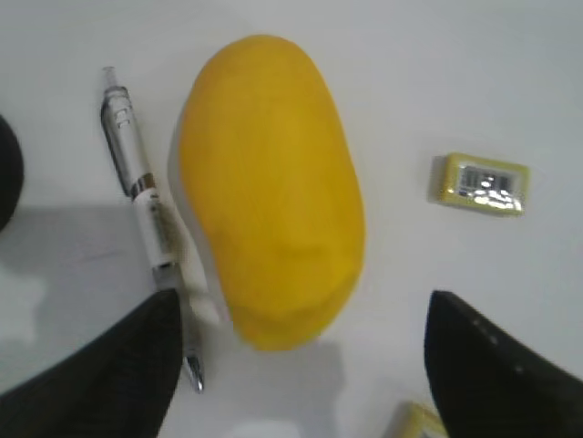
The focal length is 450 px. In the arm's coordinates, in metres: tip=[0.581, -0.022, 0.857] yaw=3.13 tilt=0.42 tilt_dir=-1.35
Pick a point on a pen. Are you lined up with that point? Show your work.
Pen: at (149, 220)
Spot straight below the gripper: (308, 298)
Offset right in the image ≈ -0.070 m
Offset up in the image ≈ 0.026 m
Image right, in the arm's axes = (cos(yaw), sin(yaw)) = (cos(3.13), sin(3.13)) = (-1.000, 0.012)
Image up, in the arm's axes = (-sin(yaw), cos(yaw)) = (-0.012, -1.000)
Move = offset right × image right + offset up × image up = -0.070 × (-1.000, 0.012) + 0.026 × (-0.012, -1.000) = (0.070, -0.027) m
Target = tip + move = (0.581, -0.022) + (0.070, -0.027) = (0.651, -0.049) m
Distance to move = √(0.070² + (-0.027)²) = 0.075 m
Lined up (within 0.02 m)? 0.075 ≥ 0.02, so no
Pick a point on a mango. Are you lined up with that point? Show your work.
Mango: at (269, 182)
Spot straight below the gripper: (308, 298)
Offset right in the image ≈ -0.013 m
Offset up in the image ≈ 0.040 m
Image right, in the arm's axes = (cos(yaw), sin(yaw)) = (cos(3.13), sin(3.13)) = (-1.000, 0.012)
Image up, in the arm's axes = (-sin(yaw), cos(yaw)) = (-0.012, -1.000)
Move = offset right × image right + offset up × image up = -0.013 × (-1.000, 0.012) + 0.040 × (-0.012, -1.000) = (0.013, -0.040) m
Target = tip + move = (0.581, -0.022) + (0.013, -0.040) = (0.594, -0.062) m
Distance to move = √(0.013² + (-0.040)²) = 0.042 m
Lined up (within 0.02 m)? 0.042 ≥ 0.02, so no
